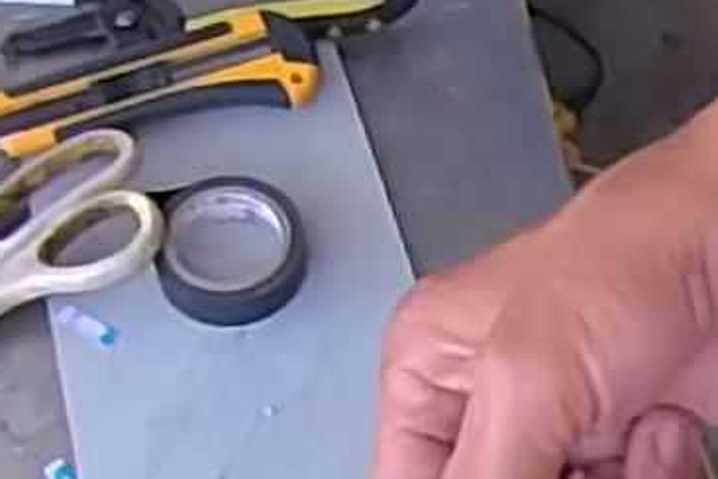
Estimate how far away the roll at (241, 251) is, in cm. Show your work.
Edge pixels: (155, 258), (308, 257)
Actual size ~ 5.9 cm
Size in pixels = sqrt((308 - 155)**2 + (258 - 257)**2) = 153 px
Focal length ~ 1470 px
Depth = focal length * actual size / size in pixels = 1470 * 5.9 / 153 = 56.7 cm
